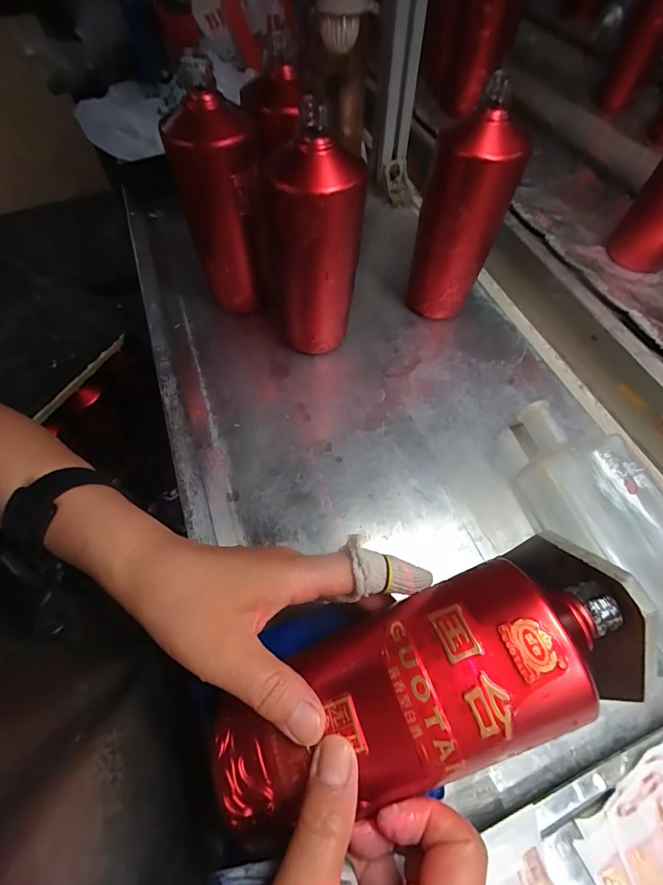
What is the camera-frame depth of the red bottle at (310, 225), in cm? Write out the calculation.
Opposite edges: (314, 97), (314, 354)
Actual span parallel to the image plane ≈ 25.0 cm
Span in pixels = 354 − 97 = 257 px
Focal length ≈ 390 px
Distance from the camera = focal length × actual span / span in pixels = 390 × 25.0 / 257 = 37.9 cm
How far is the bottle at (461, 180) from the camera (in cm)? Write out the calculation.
Opposite edges: (507, 80), (409, 309)
Actual span parallel to the image plane ≈ 27.1 cm
Span in pixels = √((507 − 409)² + (309 − 80)²) = 249 px
Distance from the camera = focal length × actual span / span in pixels = 390 × 27.1 / 249 = 42.4 cm
